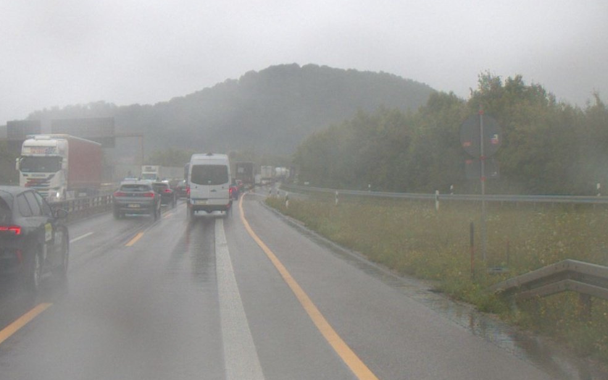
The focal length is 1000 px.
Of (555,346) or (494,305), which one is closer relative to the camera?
(555,346)

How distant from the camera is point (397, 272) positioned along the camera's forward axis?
1871 centimetres

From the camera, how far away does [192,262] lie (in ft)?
136

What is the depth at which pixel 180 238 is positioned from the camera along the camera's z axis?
41.4m

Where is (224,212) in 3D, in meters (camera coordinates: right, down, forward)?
(-3.25, 0.90, 40.92)

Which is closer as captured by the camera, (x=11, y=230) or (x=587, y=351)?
(x=587, y=351)

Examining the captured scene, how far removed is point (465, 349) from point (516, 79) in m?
65.4

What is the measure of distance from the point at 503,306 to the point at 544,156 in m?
49.1

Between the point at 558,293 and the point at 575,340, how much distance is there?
1378 mm

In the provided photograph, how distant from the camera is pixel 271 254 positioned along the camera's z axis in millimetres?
21758

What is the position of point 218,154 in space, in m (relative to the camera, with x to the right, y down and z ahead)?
(-3.58, -1.40, 41.70)

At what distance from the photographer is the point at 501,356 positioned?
931cm

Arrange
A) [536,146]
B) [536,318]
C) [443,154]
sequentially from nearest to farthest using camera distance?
[536,318] → [536,146] → [443,154]

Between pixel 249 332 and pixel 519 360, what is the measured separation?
9.33 ft

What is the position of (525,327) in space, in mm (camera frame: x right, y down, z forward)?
(2485, 1473, 11542)

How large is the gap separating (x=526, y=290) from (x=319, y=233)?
2055 centimetres

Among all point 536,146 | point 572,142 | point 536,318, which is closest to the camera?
point 536,318

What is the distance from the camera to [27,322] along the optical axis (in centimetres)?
1091

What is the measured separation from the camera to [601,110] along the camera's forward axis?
55.4m

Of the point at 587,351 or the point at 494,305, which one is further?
the point at 494,305

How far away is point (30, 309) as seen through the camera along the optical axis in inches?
490

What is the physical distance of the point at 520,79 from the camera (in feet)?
240

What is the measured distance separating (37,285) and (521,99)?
58427mm
